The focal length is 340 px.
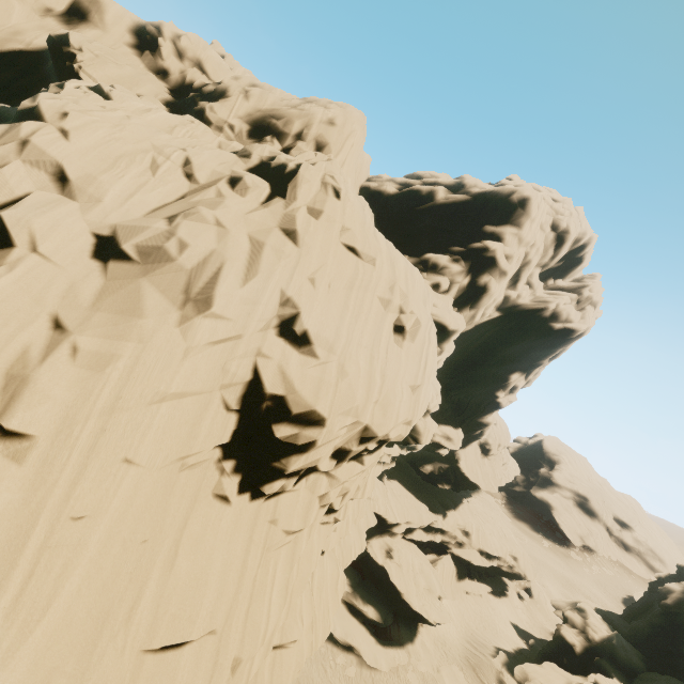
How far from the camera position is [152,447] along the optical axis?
30.9 feet

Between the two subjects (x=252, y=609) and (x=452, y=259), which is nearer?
(x=252, y=609)

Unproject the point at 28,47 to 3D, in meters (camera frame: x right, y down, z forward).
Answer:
(-20.11, -18.87, 21.92)

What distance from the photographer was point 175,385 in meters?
9.41

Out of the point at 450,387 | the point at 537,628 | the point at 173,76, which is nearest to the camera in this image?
the point at 173,76

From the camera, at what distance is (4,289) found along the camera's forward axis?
8.63m

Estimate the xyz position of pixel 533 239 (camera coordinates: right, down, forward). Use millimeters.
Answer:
(17740, -9438, 31625)

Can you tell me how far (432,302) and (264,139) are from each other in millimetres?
14556

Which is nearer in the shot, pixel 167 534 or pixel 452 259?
pixel 167 534

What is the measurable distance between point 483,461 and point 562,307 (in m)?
27.3

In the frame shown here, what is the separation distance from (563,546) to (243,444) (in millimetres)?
92999

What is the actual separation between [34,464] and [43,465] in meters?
0.16

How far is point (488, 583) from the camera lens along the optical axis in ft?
162

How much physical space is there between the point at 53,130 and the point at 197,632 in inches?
664

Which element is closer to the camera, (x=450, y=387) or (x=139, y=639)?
(x=139, y=639)

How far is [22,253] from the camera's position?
9508 mm

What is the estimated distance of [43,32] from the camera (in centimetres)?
2298

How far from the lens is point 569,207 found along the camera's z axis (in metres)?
34.9

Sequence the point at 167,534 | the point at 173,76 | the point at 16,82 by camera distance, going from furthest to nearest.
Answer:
the point at 173,76 > the point at 16,82 > the point at 167,534

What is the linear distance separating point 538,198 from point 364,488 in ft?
95.3

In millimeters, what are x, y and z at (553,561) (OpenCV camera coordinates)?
(42586, 44311, 69000)

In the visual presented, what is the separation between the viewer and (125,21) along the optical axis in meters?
25.5

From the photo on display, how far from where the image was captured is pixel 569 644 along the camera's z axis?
33.9m
